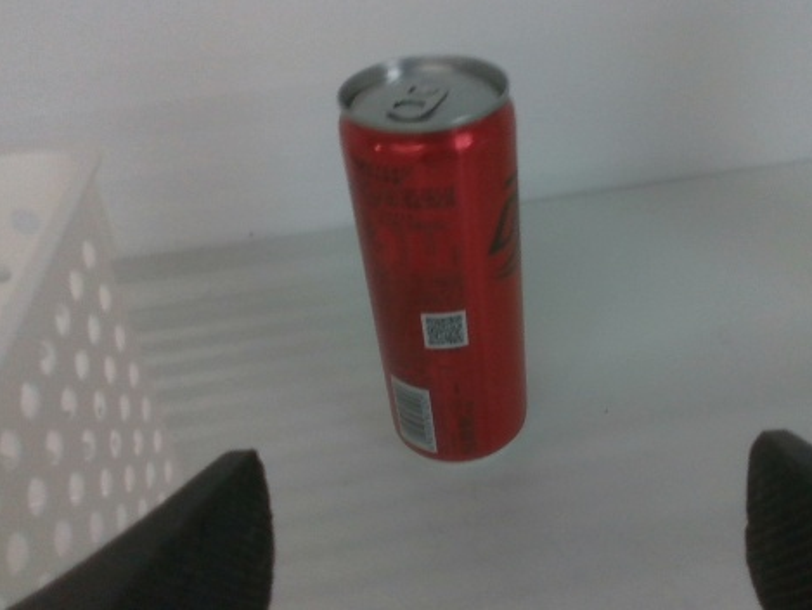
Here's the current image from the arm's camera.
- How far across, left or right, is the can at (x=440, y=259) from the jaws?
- Left by 1.8 centimeters.
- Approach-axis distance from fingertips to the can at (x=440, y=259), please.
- Approximately 12.6 centimeters.
